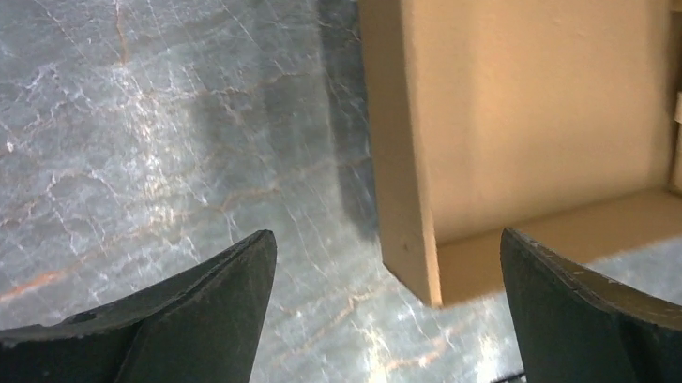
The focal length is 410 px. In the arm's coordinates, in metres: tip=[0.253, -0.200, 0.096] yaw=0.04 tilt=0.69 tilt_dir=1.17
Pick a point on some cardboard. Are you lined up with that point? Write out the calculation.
Cardboard: at (524, 52)
Going straight down, the gripper lands at: (334, 181)
Gap right in the image ≈ 0.119 m
Gap up in the image ≈ 0.072 m
Image right, in the arm's axes = (cos(yaw), sin(yaw)) = (cos(0.04), sin(0.04)) = (0.999, 0.040)
Image up, in the arm's axes = (-sin(yaw), cos(yaw)) = (-0.040, 0.999)
Move = gap right · image right + gap up · image up = 0.119 · (0.999, 0.040) + 0.072 · (-0.040, 0.999) = (0.116, 0.077) m
New position = tip + move = (0.253, -0.200) + (0.116, 0.077) = (0.369, -0.123) m
Length of the move = √(0.116² + 0.077²) = 0.139 m
Lined up (within 0.02 m)? 0.139 ≥ 0.02, so no
